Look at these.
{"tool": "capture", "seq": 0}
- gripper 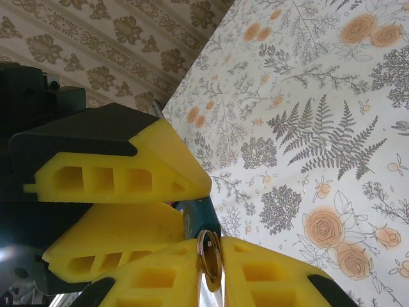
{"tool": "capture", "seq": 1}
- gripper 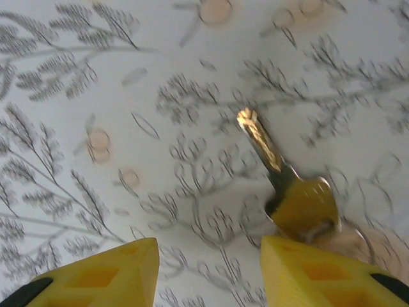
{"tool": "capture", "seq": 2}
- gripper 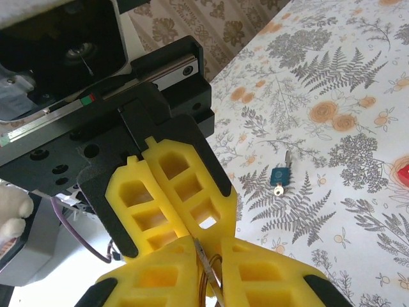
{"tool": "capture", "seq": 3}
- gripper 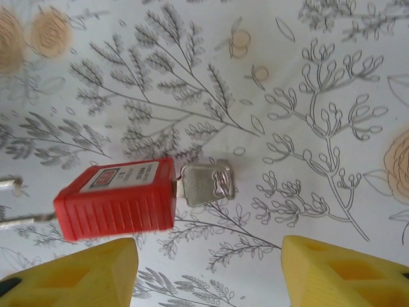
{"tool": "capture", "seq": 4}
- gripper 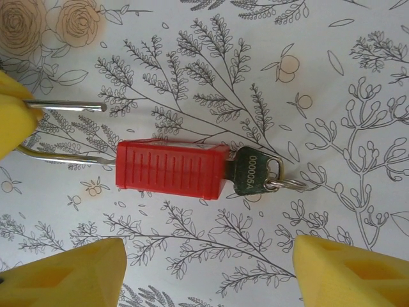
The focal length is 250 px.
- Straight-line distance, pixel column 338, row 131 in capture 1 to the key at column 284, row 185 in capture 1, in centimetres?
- 2.6 cm.
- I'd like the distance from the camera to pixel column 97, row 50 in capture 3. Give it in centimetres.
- 14.8 cm.
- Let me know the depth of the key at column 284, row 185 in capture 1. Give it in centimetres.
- 8.9 cm.
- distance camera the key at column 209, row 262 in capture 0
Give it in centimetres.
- 8.3 cm.
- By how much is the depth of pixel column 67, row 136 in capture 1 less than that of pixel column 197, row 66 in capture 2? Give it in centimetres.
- 2.1 cm.
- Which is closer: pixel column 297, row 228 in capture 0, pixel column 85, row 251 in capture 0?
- Pixel column 85, row 251 in capture 0.
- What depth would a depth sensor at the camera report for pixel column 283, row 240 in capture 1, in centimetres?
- 8.4 cm.
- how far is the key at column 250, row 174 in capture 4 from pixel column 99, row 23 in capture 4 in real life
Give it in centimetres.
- 11.9 cm.
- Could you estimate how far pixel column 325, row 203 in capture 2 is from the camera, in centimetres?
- 29.5 cm.
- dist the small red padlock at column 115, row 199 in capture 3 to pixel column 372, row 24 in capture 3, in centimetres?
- 13.4 cm.
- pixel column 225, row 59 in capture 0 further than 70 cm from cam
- Nope.
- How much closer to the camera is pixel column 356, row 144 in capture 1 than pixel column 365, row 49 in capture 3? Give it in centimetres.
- 3.0 cm.
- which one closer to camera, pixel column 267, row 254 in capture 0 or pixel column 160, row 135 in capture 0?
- Pixel column 267, row 254 in capture 0.
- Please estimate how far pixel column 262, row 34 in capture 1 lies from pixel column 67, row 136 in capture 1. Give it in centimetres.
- 8.7 cm.
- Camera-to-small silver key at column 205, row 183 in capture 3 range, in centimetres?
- 14.4 cm.
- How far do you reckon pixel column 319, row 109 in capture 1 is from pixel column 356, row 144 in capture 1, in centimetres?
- 1.7 cm.
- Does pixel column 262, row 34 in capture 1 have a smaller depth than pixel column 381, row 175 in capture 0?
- Yep.
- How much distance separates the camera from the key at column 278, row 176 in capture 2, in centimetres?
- 34.6 cm.
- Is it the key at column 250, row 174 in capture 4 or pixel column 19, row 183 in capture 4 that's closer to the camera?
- The key at column 250, row 174 in capture 4.
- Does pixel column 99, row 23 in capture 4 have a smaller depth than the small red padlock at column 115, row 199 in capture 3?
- Nope.
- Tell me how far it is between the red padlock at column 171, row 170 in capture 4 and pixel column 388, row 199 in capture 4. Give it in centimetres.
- 10.9 cm.
